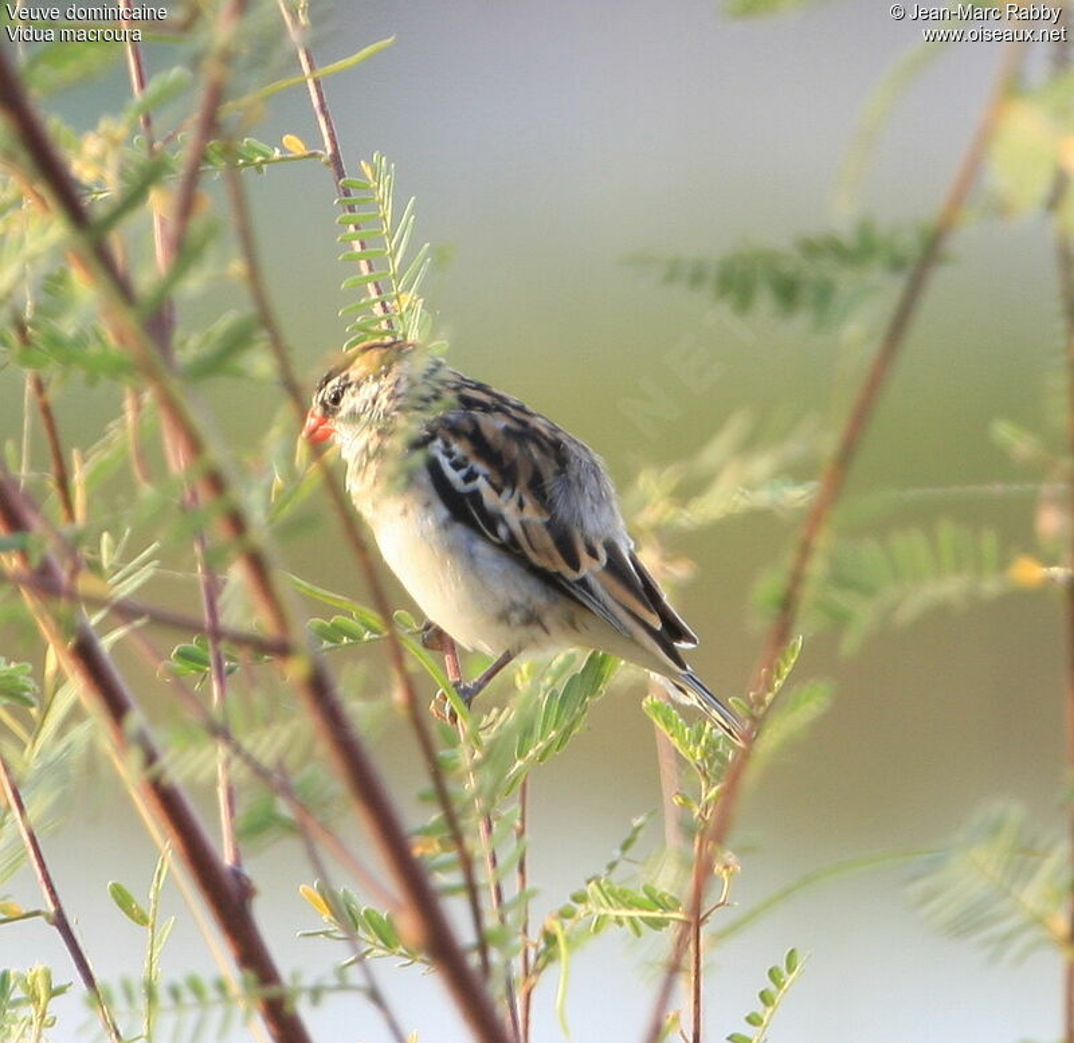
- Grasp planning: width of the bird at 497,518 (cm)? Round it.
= 5
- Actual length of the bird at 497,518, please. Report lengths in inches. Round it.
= 5
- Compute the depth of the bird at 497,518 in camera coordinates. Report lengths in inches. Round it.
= 21
